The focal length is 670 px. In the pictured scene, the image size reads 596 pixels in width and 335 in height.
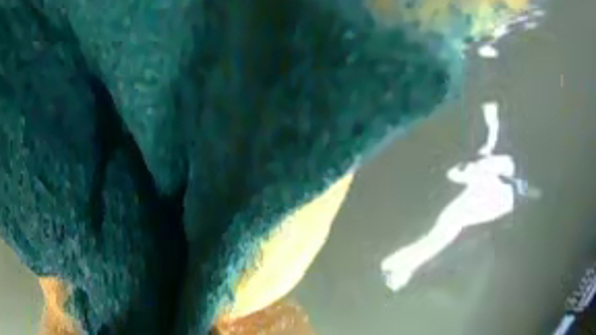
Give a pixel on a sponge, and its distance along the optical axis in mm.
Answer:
[145, 98], 82 mm

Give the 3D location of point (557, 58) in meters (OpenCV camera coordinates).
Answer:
(0.043, -0.019, 0.122)

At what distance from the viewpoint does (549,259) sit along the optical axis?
15.0 cm

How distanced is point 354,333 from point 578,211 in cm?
5.1

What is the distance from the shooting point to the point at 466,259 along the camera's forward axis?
14.5 cm

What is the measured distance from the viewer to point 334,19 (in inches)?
2.90

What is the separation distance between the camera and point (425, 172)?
5.13 inches

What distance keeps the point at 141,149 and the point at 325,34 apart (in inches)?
1.15

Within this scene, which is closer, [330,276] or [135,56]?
[135,56]

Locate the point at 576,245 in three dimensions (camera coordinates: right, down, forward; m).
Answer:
(0.054, 0.015, 0.147)

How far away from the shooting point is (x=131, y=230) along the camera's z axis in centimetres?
8.7

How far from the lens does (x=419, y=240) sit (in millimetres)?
140

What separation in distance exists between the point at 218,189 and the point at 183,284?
0.014 m

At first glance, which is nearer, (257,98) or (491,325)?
(257,98)

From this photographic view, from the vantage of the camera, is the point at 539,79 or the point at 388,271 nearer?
the point at 539,79

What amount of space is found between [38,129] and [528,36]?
80mm

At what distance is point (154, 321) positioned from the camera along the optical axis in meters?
0.083

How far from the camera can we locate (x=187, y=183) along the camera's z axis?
0.285 feet
